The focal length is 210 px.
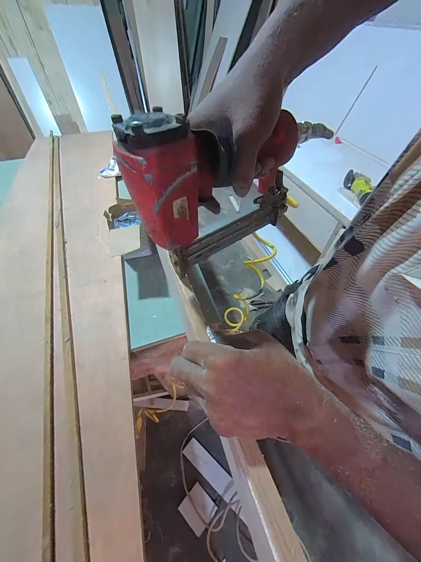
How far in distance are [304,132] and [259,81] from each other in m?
0.121

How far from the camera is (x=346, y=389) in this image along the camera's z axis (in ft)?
0.996

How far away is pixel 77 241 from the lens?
0.758 metres

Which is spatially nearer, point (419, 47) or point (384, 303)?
point (384, 303)

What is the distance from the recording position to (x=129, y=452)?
0.383 metres

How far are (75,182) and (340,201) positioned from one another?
123.3 cm

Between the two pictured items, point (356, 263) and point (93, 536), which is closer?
point (356, 263)

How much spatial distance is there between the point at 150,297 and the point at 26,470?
0.435m

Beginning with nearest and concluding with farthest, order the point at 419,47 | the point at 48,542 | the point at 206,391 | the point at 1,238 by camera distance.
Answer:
1. the point at 206,391
2. the point at 48,542
3. the point at 1,238
4. the point at 419,47

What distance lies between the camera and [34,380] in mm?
516

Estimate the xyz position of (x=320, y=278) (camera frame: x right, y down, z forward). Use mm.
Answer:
(169, -2, 327)

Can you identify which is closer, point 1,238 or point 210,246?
point 210,246

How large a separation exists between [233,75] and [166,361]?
648 mm

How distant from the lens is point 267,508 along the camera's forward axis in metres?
0.151

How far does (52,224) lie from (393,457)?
1.018 m

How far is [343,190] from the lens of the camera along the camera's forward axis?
1.105 metres

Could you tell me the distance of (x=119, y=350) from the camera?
19.58 inches

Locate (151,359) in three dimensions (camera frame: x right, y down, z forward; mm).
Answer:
(-171, 234, 607)

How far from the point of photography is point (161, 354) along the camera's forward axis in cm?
60.4

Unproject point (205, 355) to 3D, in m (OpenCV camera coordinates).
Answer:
(-0.004, 0.065, 0.175)

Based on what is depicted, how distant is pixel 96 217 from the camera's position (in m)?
0.830

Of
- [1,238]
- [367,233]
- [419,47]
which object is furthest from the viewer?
[419,47]

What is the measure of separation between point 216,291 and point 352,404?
4.460ft
